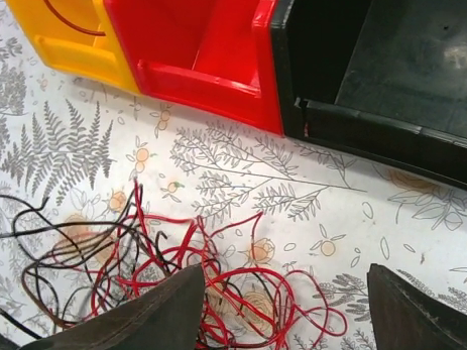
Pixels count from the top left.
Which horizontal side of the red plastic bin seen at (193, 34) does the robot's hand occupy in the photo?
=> right
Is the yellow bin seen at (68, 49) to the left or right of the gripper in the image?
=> left
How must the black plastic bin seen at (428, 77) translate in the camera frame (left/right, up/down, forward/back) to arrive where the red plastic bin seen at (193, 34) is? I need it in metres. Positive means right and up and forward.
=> [-0.15, 0.05, 0.06]
